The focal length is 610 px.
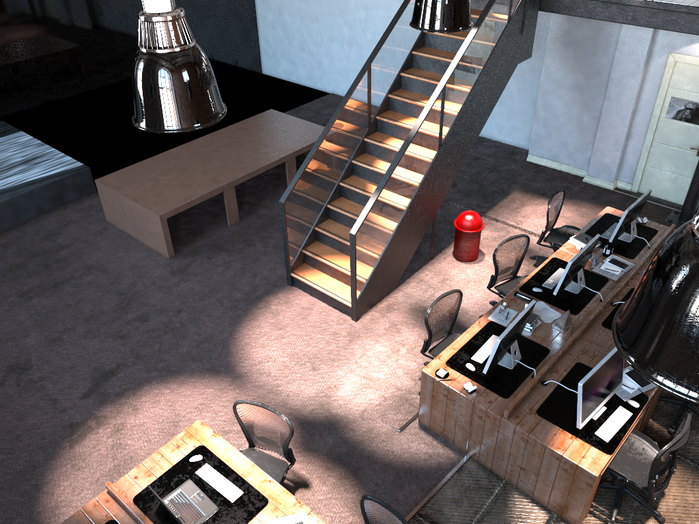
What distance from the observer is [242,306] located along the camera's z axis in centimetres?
775

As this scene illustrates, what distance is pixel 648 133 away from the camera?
30.8ft

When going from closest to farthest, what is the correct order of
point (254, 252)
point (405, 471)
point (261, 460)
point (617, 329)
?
point (617, 329) → point (261, 460) → point (405, 471) → point (254, 252)

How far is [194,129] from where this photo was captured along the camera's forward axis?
275 centimetres

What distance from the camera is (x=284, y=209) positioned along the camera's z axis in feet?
24.2

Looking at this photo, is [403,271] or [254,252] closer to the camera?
[403,271]

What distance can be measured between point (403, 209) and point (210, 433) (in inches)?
140

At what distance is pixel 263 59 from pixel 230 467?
1223cm

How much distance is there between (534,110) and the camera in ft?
35.8

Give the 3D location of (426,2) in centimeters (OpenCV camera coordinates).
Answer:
(53, -178, 415)

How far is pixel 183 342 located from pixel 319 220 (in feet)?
7.66

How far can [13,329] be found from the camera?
746 centimetres

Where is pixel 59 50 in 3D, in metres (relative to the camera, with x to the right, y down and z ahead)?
(-5.44, -3.97, 11.33)

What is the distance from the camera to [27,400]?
21.3 feet

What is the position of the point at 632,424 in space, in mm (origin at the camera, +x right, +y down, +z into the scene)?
(2424, 1389, 5186)

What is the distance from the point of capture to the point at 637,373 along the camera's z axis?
18.5 feet

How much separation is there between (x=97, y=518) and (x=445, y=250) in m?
5.66

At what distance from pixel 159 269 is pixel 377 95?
3824mm

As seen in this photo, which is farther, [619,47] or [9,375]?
[619,47]

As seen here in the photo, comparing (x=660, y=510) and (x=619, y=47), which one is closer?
(x=660, y=510)

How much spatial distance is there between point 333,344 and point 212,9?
964 centimetres

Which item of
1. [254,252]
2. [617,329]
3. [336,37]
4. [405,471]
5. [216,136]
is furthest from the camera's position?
[336,37]

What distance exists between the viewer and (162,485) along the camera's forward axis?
4784 mm
